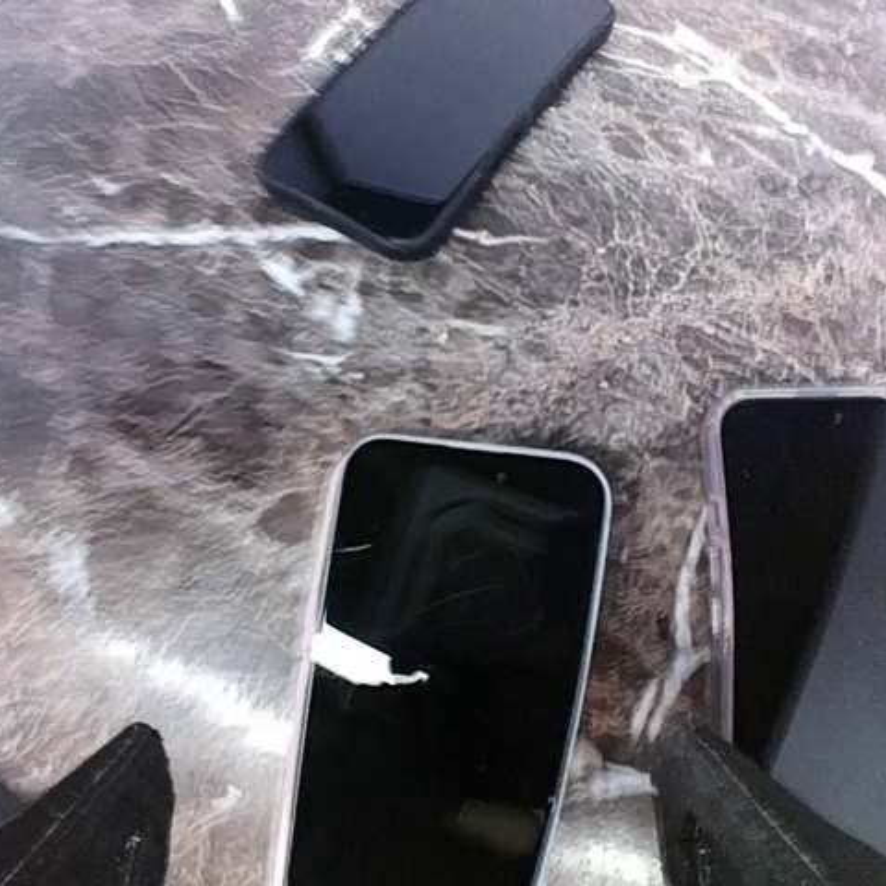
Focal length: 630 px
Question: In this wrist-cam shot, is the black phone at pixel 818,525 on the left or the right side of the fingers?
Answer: right

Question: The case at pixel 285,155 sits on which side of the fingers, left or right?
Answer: left

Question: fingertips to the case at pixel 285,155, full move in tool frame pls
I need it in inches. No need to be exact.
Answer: 2 inches to the left, 4 inches up and 7 inches forward

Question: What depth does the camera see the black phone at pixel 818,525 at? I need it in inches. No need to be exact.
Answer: about 6 inches

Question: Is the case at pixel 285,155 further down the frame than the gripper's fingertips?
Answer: no

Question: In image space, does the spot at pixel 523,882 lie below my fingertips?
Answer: yes

